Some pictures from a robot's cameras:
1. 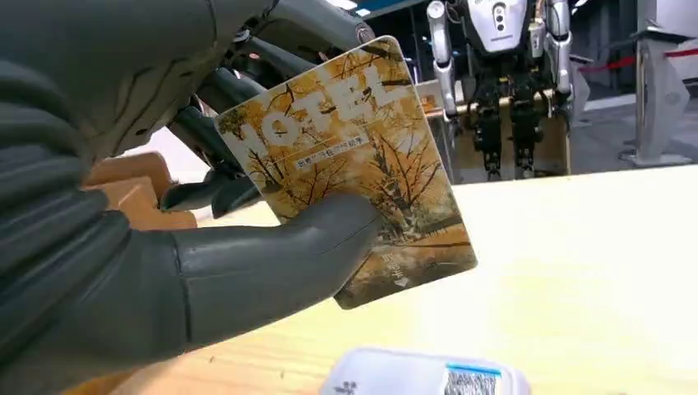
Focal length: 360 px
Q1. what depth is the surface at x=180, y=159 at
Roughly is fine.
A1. 0.63 metres

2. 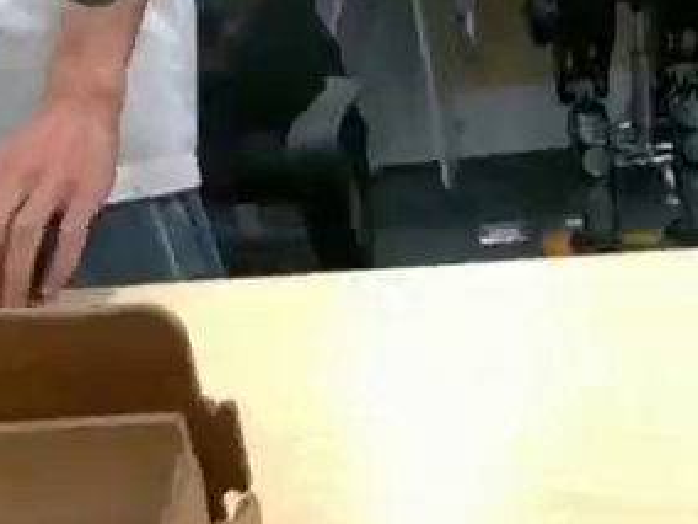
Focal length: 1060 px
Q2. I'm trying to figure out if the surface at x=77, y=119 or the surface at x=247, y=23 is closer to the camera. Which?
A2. The surface at x=77, y=119

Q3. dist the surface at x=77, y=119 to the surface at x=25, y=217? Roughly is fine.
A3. 0.09 metres

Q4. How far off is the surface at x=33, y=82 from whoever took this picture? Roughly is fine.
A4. 0.70 metres

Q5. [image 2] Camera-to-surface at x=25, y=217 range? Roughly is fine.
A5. 0.58 metres

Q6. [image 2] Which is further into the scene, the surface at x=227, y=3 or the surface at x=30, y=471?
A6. The surface at x=227, y=3

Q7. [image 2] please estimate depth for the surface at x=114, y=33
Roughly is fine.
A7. 0.68 metres

